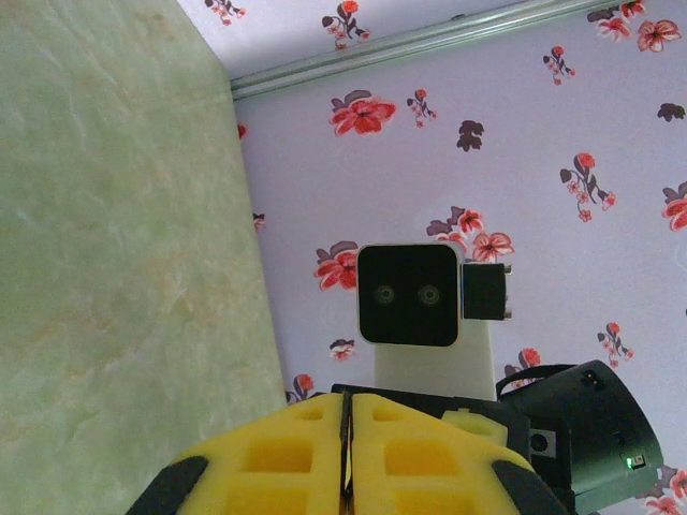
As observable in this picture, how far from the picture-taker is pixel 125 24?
407mm

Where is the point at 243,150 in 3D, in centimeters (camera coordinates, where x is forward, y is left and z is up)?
(77.3, 18.4, 19.5)

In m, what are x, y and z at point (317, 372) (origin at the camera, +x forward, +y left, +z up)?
(0.711, 0.044, -0.195)

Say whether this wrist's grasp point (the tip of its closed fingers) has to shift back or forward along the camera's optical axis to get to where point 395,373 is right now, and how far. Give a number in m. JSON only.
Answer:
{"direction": "forward", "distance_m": 0.082}

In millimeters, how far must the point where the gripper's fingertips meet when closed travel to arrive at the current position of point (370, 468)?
35

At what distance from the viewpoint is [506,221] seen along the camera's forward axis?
0.71 metres

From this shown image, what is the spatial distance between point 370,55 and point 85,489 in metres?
0.73

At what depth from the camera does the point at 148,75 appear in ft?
1.42

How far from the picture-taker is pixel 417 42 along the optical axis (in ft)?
2.41

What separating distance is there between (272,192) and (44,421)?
572 millimetres

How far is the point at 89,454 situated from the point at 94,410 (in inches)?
1.00

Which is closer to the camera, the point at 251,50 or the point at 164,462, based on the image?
the point at 164,462

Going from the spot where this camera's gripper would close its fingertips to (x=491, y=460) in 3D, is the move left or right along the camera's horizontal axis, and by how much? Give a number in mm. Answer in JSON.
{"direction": "right", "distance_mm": 21}

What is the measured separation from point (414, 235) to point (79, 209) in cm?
52.9

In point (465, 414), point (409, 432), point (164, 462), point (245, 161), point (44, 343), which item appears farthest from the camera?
point (245, 161)

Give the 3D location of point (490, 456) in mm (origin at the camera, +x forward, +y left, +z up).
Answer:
(63, -22, -30)

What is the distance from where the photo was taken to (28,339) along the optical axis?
0.23 m

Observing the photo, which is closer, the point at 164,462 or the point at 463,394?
the point at 463,394

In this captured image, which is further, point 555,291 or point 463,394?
point 555,291

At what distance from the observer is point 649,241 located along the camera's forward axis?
2.230 ft

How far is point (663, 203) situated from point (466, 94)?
37.0 centimetres

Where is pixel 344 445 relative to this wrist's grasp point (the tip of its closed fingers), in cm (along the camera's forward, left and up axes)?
(-2.4, 0.1, -0.2)

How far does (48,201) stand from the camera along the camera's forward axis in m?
0.26

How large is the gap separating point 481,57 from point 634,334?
1.738ft

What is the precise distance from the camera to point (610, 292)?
67.8 centimetres

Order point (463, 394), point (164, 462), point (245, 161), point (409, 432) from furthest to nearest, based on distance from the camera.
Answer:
point (245, 161) → point (164, 462) → point (463, 394) → point (409, 432)

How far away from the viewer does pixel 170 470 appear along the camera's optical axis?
60mm
